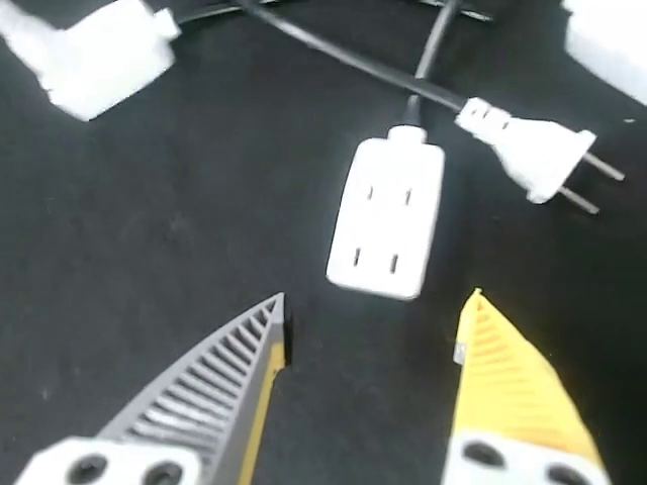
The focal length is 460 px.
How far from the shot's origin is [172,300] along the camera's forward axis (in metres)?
0.18

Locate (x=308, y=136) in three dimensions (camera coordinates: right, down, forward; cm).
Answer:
(-0.2, -3.9, 17.8)

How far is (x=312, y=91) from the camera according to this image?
18.0 centimetres

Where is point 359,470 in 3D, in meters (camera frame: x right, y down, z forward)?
(0.016, 0.079, 0.156)

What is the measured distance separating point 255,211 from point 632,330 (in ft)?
0.43

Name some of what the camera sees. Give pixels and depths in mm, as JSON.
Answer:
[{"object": "two-prong plug", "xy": [531, 154], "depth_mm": 142}, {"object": "outlet socket", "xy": [386, 216], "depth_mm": 146}]

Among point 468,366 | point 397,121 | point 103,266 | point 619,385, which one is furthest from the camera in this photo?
point 103,266

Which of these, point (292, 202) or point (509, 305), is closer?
point (509, 305)

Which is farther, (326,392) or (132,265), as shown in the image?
(132,265)

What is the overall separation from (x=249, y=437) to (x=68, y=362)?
0.439 feet

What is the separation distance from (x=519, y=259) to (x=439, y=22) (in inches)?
3.53

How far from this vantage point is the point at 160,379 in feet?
0.30

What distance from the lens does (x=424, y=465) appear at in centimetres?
15.1

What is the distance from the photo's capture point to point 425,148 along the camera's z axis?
0.15 m

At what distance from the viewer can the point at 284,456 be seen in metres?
0.16

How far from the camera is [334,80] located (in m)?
0.18

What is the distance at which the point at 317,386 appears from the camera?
6.43 inches

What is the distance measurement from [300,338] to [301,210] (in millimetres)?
48
